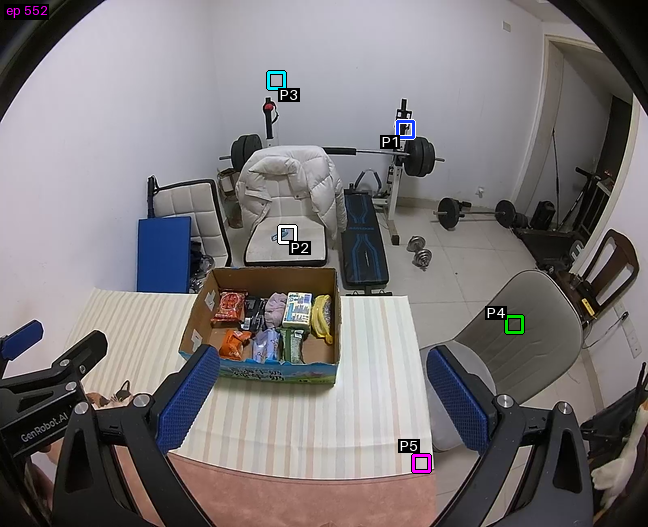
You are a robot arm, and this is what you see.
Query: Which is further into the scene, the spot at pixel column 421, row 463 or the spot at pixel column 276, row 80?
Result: The spot at pixel column 276, row 80 is further away.
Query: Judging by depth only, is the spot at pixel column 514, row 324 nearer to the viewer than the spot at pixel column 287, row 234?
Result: Yes
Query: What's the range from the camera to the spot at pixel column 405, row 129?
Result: Its depth is about 1.41 m.
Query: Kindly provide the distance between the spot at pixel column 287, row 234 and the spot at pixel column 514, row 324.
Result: Estimated: 1.08 m.
